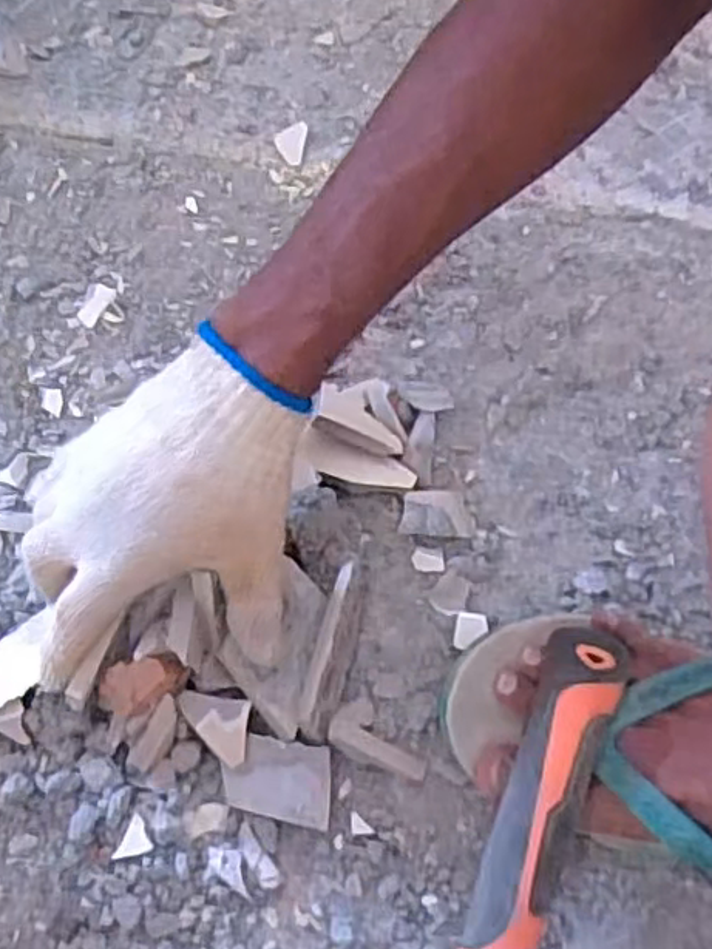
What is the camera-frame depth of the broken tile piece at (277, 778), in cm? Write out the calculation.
Edge pixels: (223, 783), (331, 783)
Real size across the line of sight ≈ 5.7 cm
Size in the image = 331 − 223 = 108 px
Focal length ≈ 910 px
Depth = focal length × real size / size in the image = 910 × 5.7 / 108 = 48.0 cm
